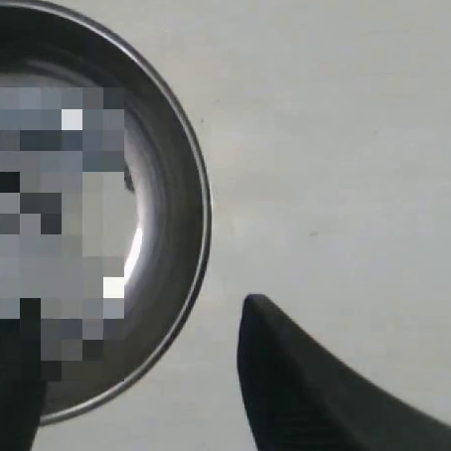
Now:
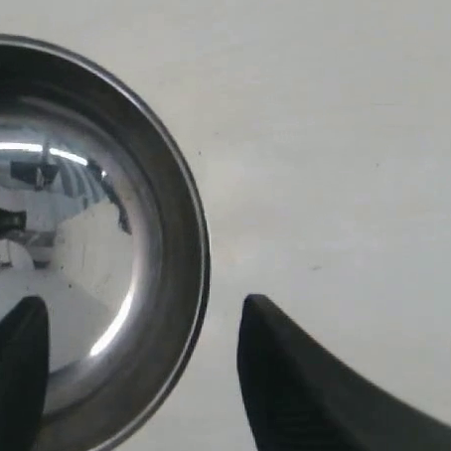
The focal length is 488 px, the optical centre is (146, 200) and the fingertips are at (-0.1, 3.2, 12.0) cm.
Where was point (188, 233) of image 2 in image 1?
[190, 193]
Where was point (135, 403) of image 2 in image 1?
[135, 357]
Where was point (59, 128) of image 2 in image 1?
[64, 91]
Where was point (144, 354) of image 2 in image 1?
[144, 311]
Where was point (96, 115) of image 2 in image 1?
[101, 78]
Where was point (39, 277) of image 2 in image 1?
[47, 237]
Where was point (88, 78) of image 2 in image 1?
[94, 40]
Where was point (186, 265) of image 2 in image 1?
[187, 224]
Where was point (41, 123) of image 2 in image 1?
[46, 86]
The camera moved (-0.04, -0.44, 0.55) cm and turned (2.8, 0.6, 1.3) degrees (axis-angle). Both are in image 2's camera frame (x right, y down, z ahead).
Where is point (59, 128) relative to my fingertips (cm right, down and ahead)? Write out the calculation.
Match in image 1: (64, 91)
Lens distortion: small
Without the rotation = (64, 91) rotated by (-2.8, -0.6, -1.3) degrees = (57, 118)
Parallax in y = 118 - 128 = -10 px
Pixels from centre = 118 - 200 = -82 px
Depth = (focal length * move down - pixels from centre * move ahead) / parallax = (488 * (-0.44) - (-82) * 0.55) / (-10) = (-214.72 - (-45.1)) / (-10) = -169.62 / (-10) = 17.0 cm
Right of the camera = (x - centre x) * depth / focal length = (59 - 146) * 17.0 / 488 = -3.0 cm
Down from the camera = (y - centre y) * depth / focal length = (128 - 200) * 17.0 / 488 = -2.5 cm
From the fingertips = (right, down, depth) - fingertips = (-3.0, -2.5, 17.0) - (-0.1, 3.2, 12.0) = (-2.9, -5.7, 5.0) cm
Would the fingertips close on that exact spot? no
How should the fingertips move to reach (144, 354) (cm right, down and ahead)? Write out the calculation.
Match in image 1: (144, 311)
Lens distortion: small
Without the rotation = (144, 311) rotated by (-2.8, -0.6, -1.3) degrees = (142, 336)
Parallax in y = 336 - 354 = -18 px
Pixels from centre = 336 - 200 = 136 px
Depth = (focal length * move down - pixels from centre * move ahead) / parallax = (488 * (-0.44) - 136 * 0.55) / (-18) = (-214.72 - 74.8) / (-18) = -289.52 / (-18) = 16.1 cm
Right of the camera = (x - centre x) * depth / focal length = (144 - 146) * 16.1 / 488 = -0.1 cm
Down from the camera = (y - centre y) * depth / focal length = (354 - 200) * 16.1 / 488 = 5.1 cm
From the fingertips = (right, down, depth) - fingertips = (-0.1, 5.1, 16.1) - (-0.1, 3.2, 12.0) = (0.0, 1.9, 4.1) cm
Would the fingertips close on that exact spot? no
